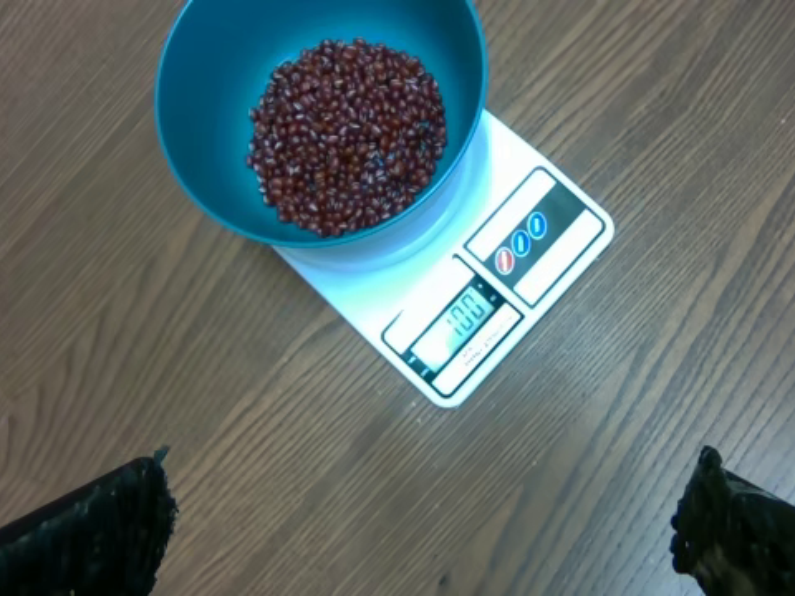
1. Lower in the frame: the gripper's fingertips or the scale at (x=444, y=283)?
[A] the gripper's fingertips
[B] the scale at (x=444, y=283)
[A]
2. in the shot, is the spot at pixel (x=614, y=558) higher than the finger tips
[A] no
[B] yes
[A]
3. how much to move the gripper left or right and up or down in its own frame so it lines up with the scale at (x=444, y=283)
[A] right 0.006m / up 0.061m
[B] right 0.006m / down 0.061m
[B]
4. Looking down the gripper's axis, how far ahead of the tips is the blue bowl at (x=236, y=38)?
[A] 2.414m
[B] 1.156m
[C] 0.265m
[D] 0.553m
[C]
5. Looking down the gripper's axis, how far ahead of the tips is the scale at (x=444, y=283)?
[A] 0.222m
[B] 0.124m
[A]
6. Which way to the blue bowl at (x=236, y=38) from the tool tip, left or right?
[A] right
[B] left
[B]
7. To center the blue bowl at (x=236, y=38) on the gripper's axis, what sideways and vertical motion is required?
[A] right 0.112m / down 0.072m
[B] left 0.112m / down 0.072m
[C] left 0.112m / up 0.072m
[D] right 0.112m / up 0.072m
[C]
